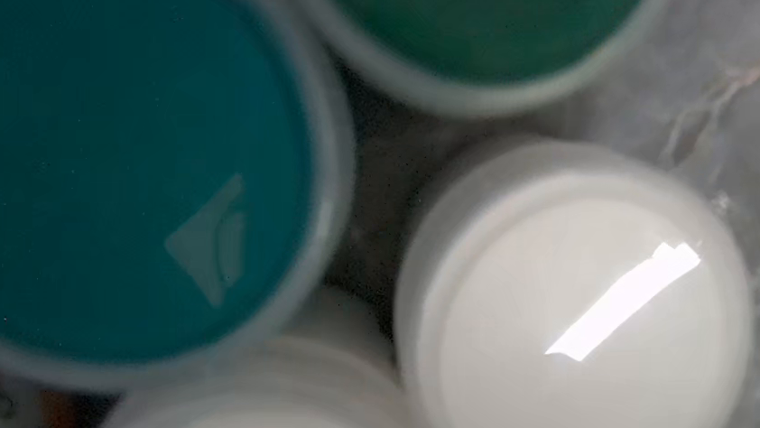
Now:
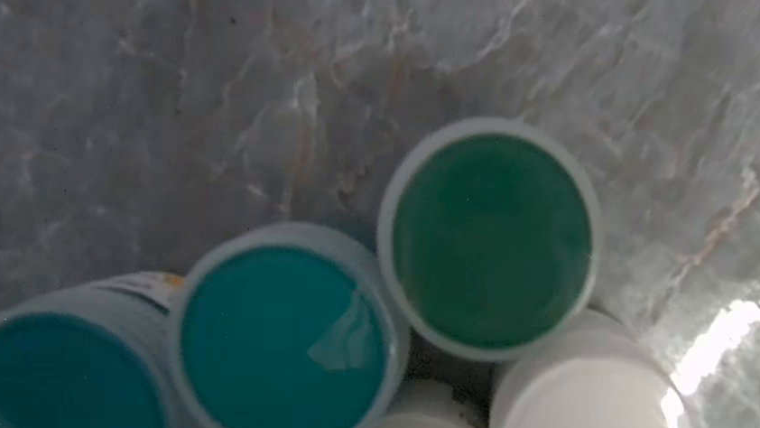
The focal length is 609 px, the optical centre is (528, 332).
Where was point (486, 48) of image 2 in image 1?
out of view
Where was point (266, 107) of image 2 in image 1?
out of view
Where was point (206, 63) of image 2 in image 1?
out of view
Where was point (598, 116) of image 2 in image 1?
out of view
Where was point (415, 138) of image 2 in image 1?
out of view
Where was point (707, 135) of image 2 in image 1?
out of view
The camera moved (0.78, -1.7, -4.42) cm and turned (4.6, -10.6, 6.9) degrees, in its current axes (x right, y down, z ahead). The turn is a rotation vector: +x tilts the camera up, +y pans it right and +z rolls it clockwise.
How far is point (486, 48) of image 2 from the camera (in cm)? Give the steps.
In image 1: out of view, so can't triangulate
Estimated depth ~ 11.2 cm
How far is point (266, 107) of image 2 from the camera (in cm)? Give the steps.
In image 1: out of view, so can't triangulate
Estimated depth ~ 11.1 cm
